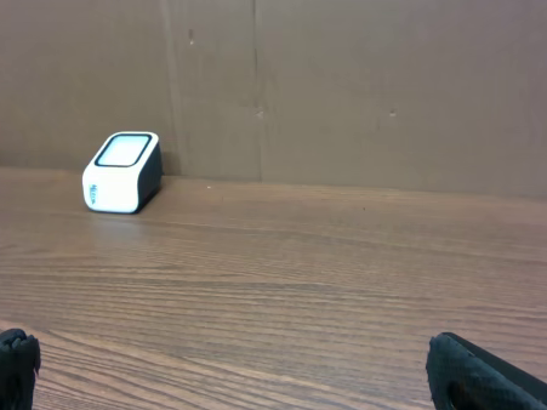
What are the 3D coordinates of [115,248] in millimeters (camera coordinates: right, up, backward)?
(-197, -54, -475)

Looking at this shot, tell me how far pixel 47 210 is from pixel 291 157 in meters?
0.387

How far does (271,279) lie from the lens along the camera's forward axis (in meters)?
0.416

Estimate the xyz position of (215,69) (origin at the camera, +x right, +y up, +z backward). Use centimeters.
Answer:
(-8.9, 20.6, -59.5)

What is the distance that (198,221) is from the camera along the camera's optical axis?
53.3cm

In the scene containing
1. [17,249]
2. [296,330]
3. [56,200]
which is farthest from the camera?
[56,200]

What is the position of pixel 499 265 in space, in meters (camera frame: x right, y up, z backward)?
(0.238, -0.064, -0.435)

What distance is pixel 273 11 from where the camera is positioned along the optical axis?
0.542m

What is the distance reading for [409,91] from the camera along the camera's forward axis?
1.805 ft

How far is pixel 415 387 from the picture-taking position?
29.8 centimetres

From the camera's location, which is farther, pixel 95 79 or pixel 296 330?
pixel 95 79

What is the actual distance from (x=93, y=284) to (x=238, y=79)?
0.360 metres

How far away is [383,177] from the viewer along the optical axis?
0.611 m

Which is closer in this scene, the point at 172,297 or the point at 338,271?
the point at 172,297

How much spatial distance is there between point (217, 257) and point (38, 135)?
1.711 feet

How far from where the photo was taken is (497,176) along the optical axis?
0.575 meters

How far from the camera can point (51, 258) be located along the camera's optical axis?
454mm

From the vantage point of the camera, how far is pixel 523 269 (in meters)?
0.426

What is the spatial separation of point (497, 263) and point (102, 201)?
50.4 centimetres

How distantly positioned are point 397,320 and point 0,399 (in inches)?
13.22

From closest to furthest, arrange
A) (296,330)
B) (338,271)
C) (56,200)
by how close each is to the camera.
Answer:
(296,330)
(338,271)
(56,200)

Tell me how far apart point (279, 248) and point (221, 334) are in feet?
0.489

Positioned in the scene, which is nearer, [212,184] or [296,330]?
[296,330]
